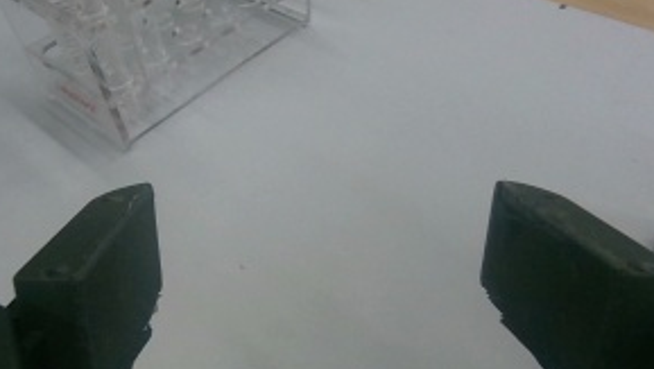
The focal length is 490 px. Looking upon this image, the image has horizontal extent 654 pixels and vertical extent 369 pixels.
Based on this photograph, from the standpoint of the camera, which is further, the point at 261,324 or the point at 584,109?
the point at 584,109

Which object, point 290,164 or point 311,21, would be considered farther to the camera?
point 311,21

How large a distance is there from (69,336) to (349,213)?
170 mm

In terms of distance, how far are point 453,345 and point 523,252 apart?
10.9cm

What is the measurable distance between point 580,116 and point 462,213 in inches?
3.90

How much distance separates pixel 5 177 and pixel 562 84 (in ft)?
1.009

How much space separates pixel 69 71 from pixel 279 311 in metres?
0.161

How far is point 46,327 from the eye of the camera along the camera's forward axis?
0.067 m

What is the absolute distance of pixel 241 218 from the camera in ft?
0.743

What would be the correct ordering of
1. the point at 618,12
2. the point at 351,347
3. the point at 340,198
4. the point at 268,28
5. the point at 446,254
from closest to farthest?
1. the point at 351,347
2. the point at 446,254
3. the point at 340,198
4. the point at 268,28
5. the point at 618,12

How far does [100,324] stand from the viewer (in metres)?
0.071

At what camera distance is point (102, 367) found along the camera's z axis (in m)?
0.071

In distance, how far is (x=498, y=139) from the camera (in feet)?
0.865

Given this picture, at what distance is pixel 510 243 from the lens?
0.095 metres

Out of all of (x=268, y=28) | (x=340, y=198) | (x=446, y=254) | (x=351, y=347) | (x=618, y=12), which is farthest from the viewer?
(x=618, y=12)

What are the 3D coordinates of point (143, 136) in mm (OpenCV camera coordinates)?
(-99, -26, 261)

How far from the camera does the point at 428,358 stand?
18.4 cm

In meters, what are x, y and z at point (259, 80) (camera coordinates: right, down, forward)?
(-0.041, -0.061, 0.295)

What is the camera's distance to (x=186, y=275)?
8.10 inches

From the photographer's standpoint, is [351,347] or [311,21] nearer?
[351,347]

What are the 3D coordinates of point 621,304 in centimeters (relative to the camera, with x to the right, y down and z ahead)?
(4.2, 1.7, 7.3)

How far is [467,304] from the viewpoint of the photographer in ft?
0.656
